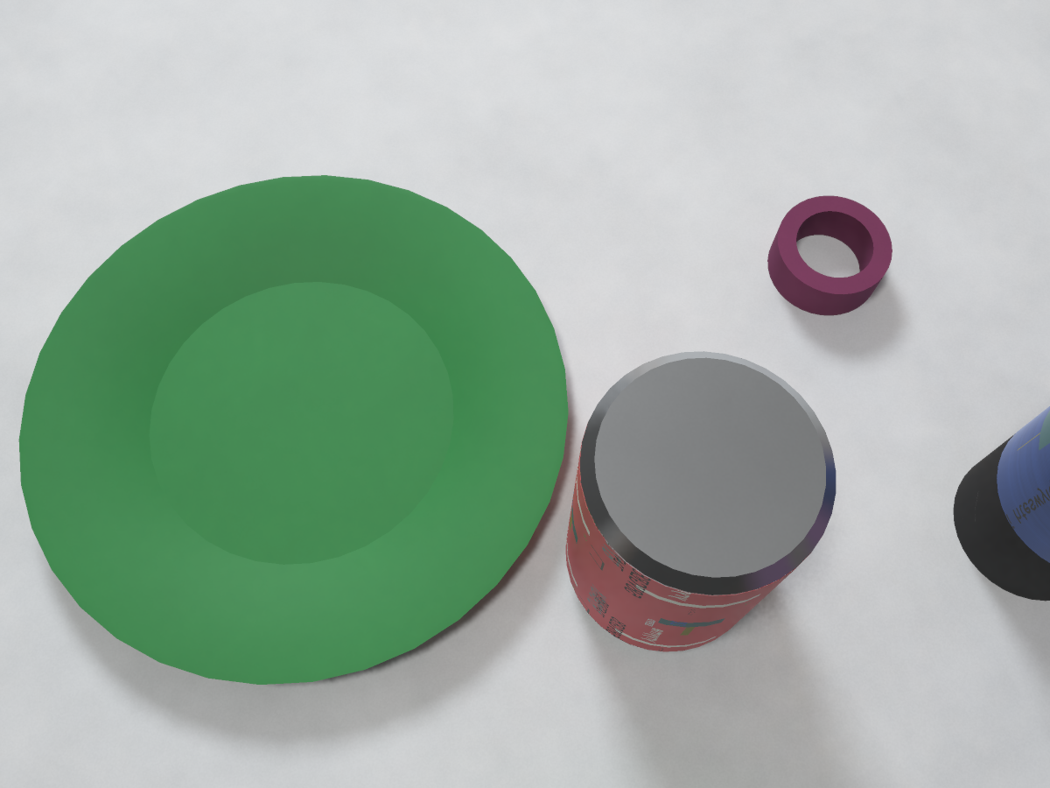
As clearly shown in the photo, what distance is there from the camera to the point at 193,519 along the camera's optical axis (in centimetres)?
39.3

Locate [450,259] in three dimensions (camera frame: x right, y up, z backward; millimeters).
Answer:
(-31, 56, -428)

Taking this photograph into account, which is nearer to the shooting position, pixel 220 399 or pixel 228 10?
pixel 220 399

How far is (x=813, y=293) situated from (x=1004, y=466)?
0.103 meters

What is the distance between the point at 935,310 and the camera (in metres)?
0.434

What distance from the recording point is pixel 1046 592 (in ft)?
1.229

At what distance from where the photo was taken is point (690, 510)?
285 millimetres

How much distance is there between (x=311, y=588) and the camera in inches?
14.92

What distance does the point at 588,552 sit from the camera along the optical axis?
317mm

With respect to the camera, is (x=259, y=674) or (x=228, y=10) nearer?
(x=259, y=674)

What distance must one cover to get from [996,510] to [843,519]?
56 mm

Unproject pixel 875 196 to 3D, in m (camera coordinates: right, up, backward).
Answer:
(0.157, 0.088, -0.456)

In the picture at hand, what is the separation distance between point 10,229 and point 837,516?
1.220ft

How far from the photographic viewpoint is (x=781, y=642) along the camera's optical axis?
38.0 cm

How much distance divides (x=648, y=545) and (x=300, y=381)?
0.190m

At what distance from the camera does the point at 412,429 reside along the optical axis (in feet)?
1.338

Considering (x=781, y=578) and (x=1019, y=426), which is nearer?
(x=781, y=578)
